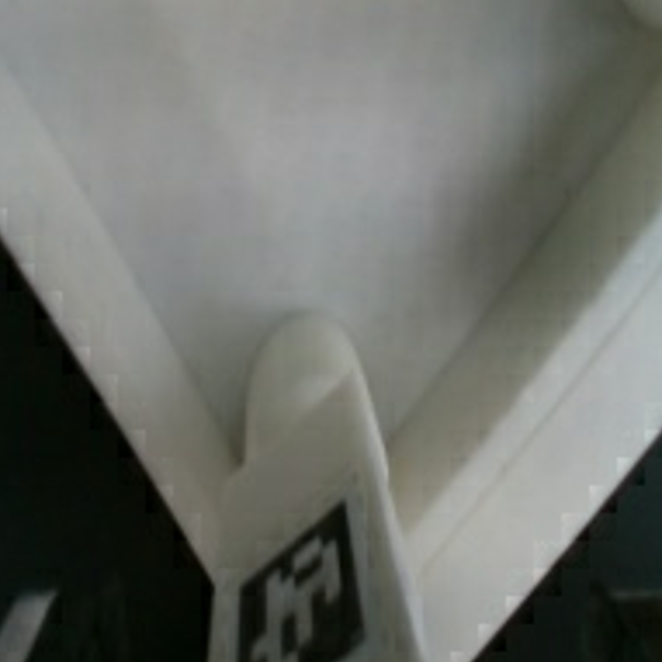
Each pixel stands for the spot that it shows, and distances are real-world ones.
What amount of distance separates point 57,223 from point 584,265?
4.67 inches

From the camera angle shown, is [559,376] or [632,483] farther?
[632,483]

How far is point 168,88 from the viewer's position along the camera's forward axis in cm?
12.8

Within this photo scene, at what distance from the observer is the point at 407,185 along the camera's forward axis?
0.141 metres

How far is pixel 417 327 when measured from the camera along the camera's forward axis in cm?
14.9

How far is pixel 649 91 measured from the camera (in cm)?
14.4

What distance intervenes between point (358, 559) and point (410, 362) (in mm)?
73

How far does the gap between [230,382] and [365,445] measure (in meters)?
0.057

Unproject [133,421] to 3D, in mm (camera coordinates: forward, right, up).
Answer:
(115, -42, -11)

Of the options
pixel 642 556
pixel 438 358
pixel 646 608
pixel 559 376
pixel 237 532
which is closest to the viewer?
pixel 646 608

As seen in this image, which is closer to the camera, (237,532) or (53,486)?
(237,532)

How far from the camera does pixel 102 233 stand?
129 mm

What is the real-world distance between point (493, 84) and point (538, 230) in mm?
26

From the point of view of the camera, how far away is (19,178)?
0.106 metres

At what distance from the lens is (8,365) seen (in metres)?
0.135

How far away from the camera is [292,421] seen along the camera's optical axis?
117 millimetres

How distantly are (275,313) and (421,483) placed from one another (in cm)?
4.4

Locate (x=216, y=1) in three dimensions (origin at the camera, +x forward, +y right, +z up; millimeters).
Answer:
(126, -26, 43)

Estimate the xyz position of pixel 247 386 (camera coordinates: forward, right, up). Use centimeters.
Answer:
(14.4, -2.2, -0.8)

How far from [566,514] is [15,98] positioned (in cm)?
13.9

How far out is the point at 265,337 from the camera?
0.468 feet

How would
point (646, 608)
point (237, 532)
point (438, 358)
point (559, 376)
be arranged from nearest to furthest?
1. point (646, 608)
2. point (237, 532)
3. point (559, 376)
4. point (438, 358)

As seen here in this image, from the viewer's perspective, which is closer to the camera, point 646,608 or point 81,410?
point 646,608
